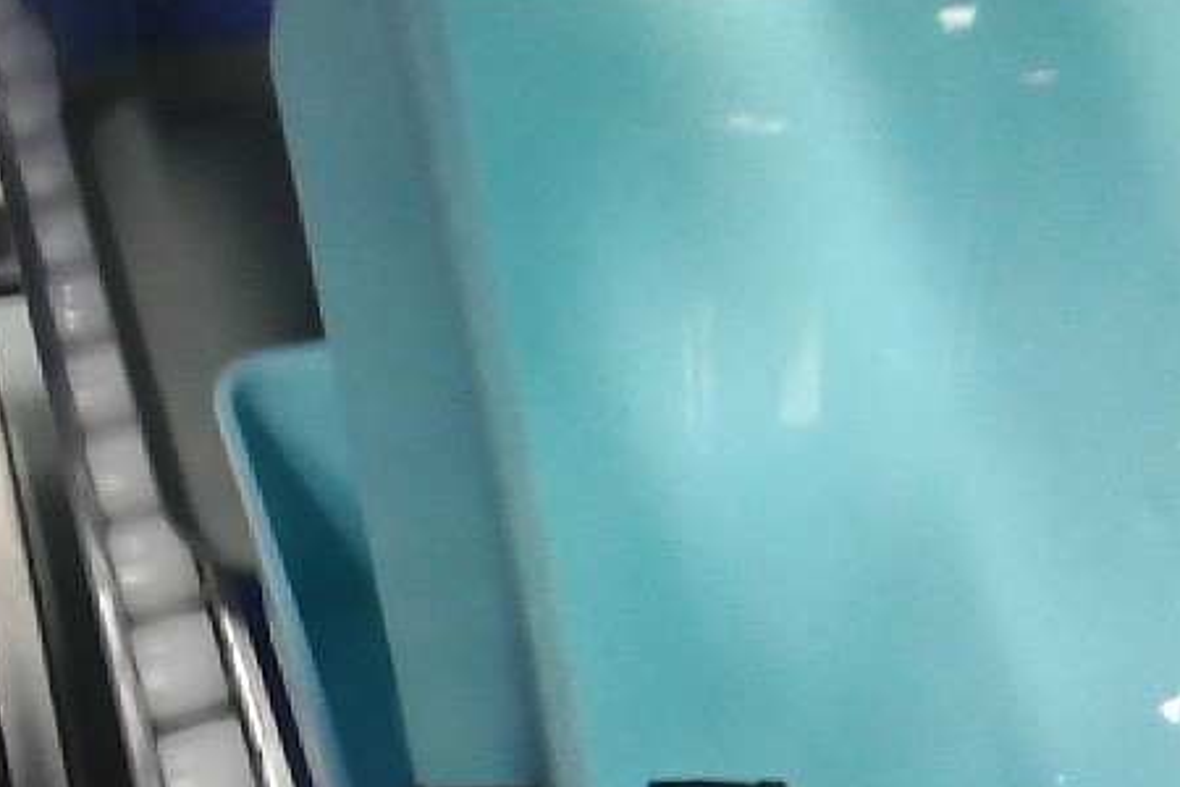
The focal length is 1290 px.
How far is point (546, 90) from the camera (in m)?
0.193
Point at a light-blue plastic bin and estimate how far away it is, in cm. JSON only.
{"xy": [940, 455], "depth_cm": 23.3}
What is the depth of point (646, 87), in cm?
20.5
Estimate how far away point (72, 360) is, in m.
0.455
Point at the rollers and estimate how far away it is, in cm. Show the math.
Position in the image: (182, 691)
Opposite edges: (141, 679), (216, 656)
Span in the image = sqrt((216 - 141)^2 + (679 - 656)^2) = 78 px
Physical span ≈ 2.3 cm
Depth = focal length * physical span / span in the image = 1290 * 2.3 / 78 = 38.0 cm
